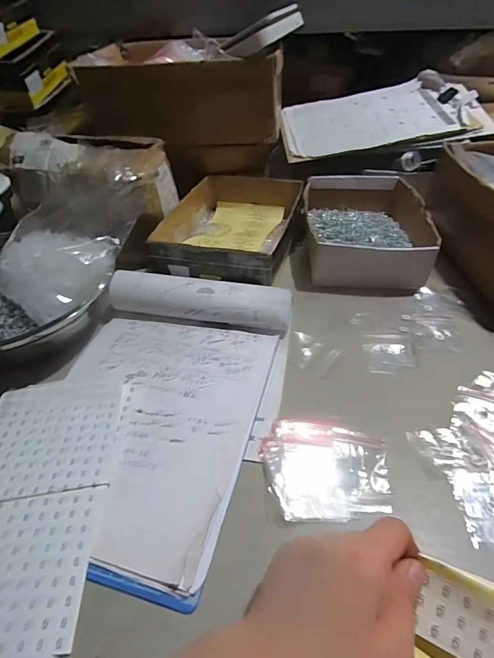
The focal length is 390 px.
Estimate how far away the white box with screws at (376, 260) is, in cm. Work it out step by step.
Edges: (306, 237), (440, 237)
Physical size ≈ 21.3 cm
Size in the image = 440 - 306 = 134 px
Depth = focal length × physical size / size in the image = 390 × 21.3 / 134 = 62.0 cm
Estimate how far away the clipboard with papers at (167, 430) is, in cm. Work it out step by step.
Edges: (218, 282), (106, 585)
Physical size ≈ 30.9 cm
Size in the image = √((218 - 106)² + (585 - 282)²) = 323 px
Depth = focal length × physical size / size in the image = 390 × 30.9 / 323 = 37.3 cm
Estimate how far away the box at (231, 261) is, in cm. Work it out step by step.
Edges: (147, 239), (292, 239)
Physical size ≈ 22.8 cm
Size in the image = 292 - 147 = 145 px
Depth = focal length × physical size / size in the image = 390 × 22.8 / 145 = 61.3 cm
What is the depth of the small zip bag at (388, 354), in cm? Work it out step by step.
Edges: (362, 351), (414, 351)
Physical size ≈ 6.0 cm
Size in the image = 414 - 362 = 52 px
Depth = focal length × physical size / size in the image = 390 × 6.0 / 52 = 45.0 cm
